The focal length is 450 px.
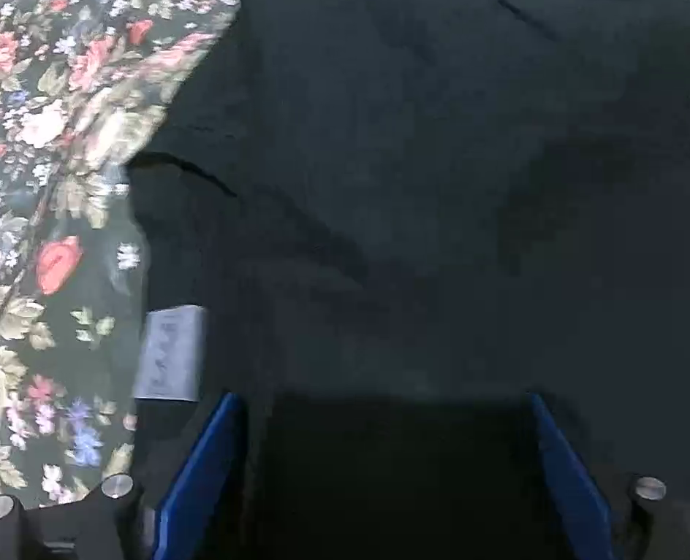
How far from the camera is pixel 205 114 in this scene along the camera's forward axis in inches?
6.38

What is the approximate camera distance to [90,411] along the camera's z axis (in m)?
0.15

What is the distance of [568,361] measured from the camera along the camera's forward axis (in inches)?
4.63

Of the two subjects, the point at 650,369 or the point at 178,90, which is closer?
the point at 650,369

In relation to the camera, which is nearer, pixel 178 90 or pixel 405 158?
pixel 405 158

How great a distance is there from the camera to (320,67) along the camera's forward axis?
0.16m

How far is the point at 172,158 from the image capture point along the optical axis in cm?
15.8

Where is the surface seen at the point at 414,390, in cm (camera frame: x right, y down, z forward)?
(1.8, 3.0, 11.7)

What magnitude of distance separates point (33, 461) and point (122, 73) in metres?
0.29

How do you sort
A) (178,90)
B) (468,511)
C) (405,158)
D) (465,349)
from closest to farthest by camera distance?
(468,511) < (465,349) < (405,158) < (178,90)

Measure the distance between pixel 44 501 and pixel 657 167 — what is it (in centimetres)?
28.3

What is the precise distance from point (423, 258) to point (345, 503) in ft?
0.24

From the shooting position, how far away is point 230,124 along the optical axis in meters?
0.16

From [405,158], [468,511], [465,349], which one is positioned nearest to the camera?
[468,511]

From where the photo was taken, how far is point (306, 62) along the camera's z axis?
15.7cm

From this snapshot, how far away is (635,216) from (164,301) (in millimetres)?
163

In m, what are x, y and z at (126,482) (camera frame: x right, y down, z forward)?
(-0.043, 0.038, 0.073)

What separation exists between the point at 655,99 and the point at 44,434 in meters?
0.30

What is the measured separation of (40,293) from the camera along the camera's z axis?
175mm

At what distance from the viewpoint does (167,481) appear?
0.07 meters

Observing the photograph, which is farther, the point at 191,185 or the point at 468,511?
the point at 191,185

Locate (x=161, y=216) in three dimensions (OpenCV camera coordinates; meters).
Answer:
(-0.067, -0.023, 0.152)

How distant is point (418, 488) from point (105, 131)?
0.22m
